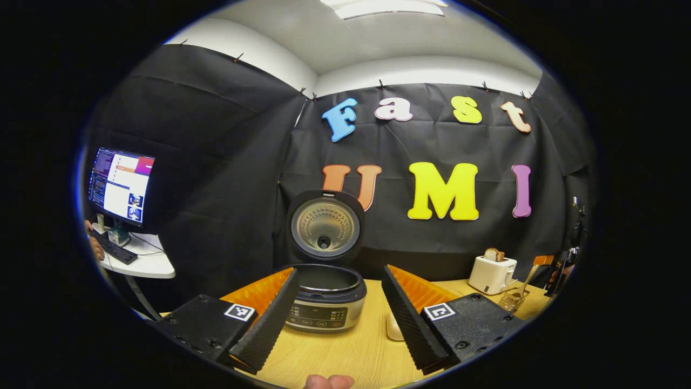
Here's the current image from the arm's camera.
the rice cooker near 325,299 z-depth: 0.250 meters.
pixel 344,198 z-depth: 0.430 meters.
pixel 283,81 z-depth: 0.994 meters.
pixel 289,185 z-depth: 0.920 meters.
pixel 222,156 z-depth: 0.709 meters.
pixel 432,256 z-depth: 0.635 meters.
